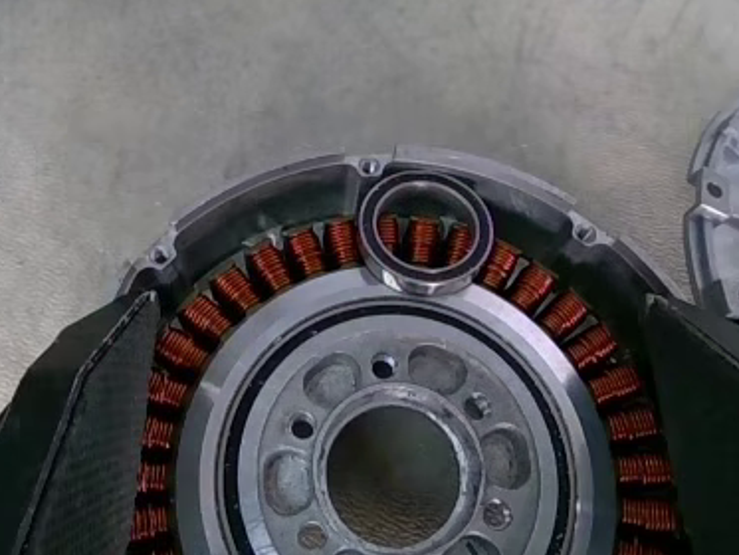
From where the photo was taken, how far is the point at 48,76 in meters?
0.14

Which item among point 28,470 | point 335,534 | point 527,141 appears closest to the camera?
point 28,470

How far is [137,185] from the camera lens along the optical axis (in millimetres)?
135

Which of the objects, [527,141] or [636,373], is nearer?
[636,373]

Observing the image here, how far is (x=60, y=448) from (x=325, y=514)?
39 mm

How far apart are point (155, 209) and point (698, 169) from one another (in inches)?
3.50

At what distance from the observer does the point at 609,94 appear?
15.1 cm

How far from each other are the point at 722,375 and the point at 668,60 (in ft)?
0.29

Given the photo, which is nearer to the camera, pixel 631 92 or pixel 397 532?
pixel 397 532

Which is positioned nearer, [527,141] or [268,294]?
[268,294]

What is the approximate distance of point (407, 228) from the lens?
4.48 inches

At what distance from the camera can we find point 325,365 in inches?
4.19

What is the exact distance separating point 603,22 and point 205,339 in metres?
0.10

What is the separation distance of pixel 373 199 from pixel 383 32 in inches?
2.12

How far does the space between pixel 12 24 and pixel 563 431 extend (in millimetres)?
122

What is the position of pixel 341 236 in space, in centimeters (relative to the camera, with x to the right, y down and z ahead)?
(-0.4, -0.6, 11.2)

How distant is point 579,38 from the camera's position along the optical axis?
0.507 feet

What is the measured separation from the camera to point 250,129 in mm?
141

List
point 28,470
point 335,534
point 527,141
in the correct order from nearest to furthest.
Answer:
point 28,470 < point 335,534 < point 527,141

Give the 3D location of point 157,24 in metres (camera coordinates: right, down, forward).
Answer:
(-0.041, -0.049, 0.146)

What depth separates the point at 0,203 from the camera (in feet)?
0.43

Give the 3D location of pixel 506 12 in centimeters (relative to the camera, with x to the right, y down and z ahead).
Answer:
(2.7, -5.3, 15.5)

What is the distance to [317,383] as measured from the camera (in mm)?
106
